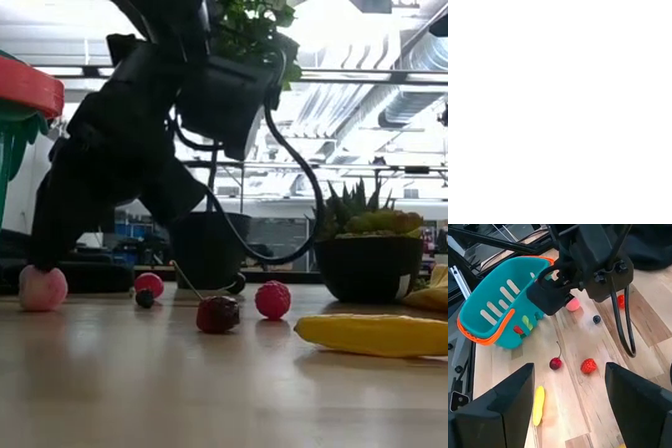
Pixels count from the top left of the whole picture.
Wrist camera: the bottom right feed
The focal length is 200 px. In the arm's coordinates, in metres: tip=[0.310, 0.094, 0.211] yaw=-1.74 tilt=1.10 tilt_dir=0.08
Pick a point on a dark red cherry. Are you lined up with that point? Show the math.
Dark red cherry: pixel (555, 364)
Where the gripper would land if lowered vertically: (635, 446)
Gap right in the picture ≈ -0.104 m
Gap up in the picture ≈ 0.141 m
Picture right, in the arm's axes = (cos(yaw), sin(yaw)) = (cos(-1.74), sin(-1.74)) = (-0.168, -0.986)
Picture up, in the arm's axes = (-sin(yaw), cos(yaw)) = (0.986, -0.168)
Move = gap right · picture right + gap up · picture up = -0.104 · (-0.168, -0.986) + 0.141 · (0.986, -0.168) = (0.156, 0.079) m
New position = tip + move = (0.310, 0.094) + (0.156, 0.079) = (0.466, 0.173) m
Length of the move = √(0.156² + 0.079²) = 0.175 m
Lined up (within 0.02 m)? 0.175 ≥ 0.02, so no
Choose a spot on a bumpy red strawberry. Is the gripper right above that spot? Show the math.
Bumpy red strawberry: pixel (588, 366)
Where the gripper would land if lowered vertically: (635, 446)
Gap right in the picture ≈ -0.044 m
Gap up in the picture ≈ 0.120 m
Picture right, in the arm's axes = (cos(yaw), sin(yaw)) = (cos(-1.74), sin(-1.74)) = (-0.168, -0.986)
Picture up, in the arm's axes = (-sin(yaw), cos(yaw)) = (0.986, -0.168)
Move = gap right · picture right + gap up · picture up = -0.044 · (-0.168, -0.986) + 0.120 · (0.986, -0.168) = (0.126, 0.023) m
New position = tip + move = (0.310, 0.094) + (0.126, 0.023) = (0.436, 0.117) m
Length of the move = √(0.126² + 0.023²) = 0.128 m
Lined up (within 0.02 m)? 0.128 ≥ 0.02, so no
